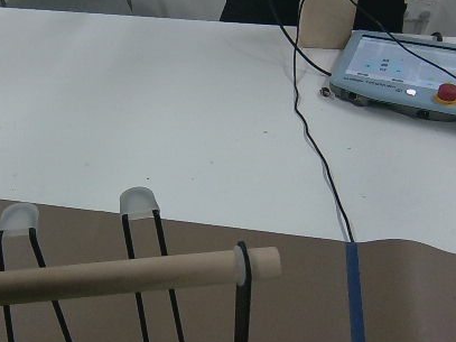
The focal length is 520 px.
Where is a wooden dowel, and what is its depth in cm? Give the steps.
Position in the image: (177, 271)
Endpoints: (32, 269), (35, 301)
Size in the image = √((35 - 32)² + (301 - 269)²) = 32 px
Real size ≈ 1.3 cm
Distance from the camera = focal length · real size / size in the image = 520 · 1.3 / 32 = 21.1 cm
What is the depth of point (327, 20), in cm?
94.2
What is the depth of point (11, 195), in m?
0.68
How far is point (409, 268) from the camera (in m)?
0.44
